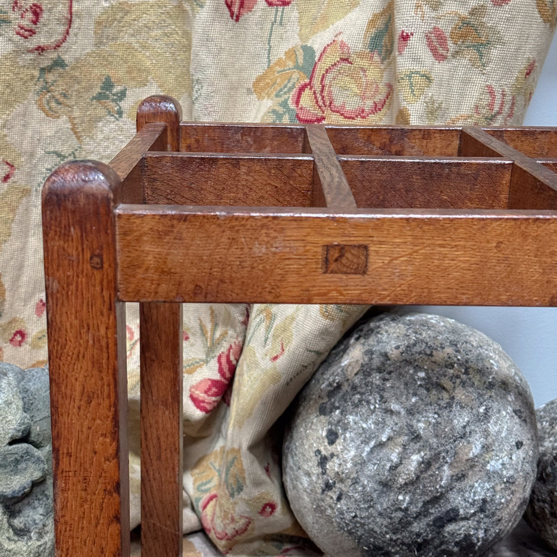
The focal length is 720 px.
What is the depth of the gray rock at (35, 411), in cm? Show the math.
Edges: (34, 368), (37, 448)
Real size ≈ 10.2 cm
Size in pixels = √((37 − 34)² + (448 − 368)²) = 80 px
Distance from the camera = focal length × real size / size in pixels = 720 × 10.2 / 80 = 91.8 cm
